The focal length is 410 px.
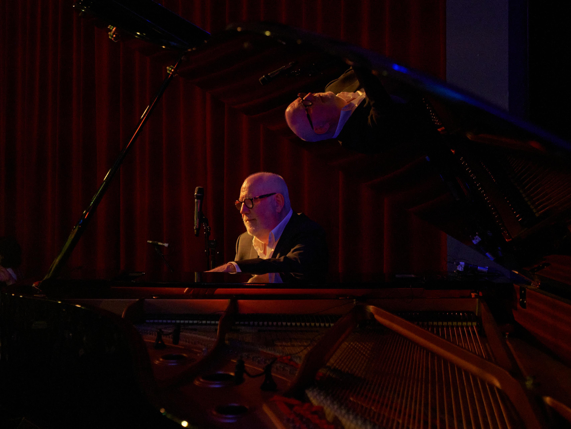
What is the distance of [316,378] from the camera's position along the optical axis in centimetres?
107

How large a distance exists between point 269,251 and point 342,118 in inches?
46.1

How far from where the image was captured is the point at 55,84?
3.91 metres

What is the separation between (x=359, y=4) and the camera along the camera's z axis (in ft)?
10.6

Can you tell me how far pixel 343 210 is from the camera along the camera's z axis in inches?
128

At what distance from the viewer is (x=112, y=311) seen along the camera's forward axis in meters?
1.52

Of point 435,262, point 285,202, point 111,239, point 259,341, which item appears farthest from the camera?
point 111,239

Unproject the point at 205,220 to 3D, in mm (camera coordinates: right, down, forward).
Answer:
(-458, 34, 2335)

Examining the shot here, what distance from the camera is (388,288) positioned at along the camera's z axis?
5.33 ft

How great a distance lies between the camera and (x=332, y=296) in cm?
164

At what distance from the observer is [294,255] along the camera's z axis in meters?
2.20

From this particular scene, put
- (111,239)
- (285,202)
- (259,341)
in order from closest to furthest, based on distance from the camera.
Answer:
(259,341), (285,202), (111,239)

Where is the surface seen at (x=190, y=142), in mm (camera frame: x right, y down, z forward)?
(-829, -626, 3563)

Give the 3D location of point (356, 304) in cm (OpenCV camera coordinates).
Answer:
(26, 33, 153)

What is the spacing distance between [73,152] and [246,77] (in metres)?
1.78

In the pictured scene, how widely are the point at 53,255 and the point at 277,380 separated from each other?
3.59 metres

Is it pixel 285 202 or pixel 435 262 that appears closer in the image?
pixel 285 202

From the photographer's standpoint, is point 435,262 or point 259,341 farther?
point 435,262

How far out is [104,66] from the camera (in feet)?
12.2

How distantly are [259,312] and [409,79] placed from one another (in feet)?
4.11

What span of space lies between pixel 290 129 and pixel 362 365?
8.04 ft

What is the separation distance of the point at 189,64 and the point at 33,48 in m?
1.70

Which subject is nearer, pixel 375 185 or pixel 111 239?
pixel 375 185
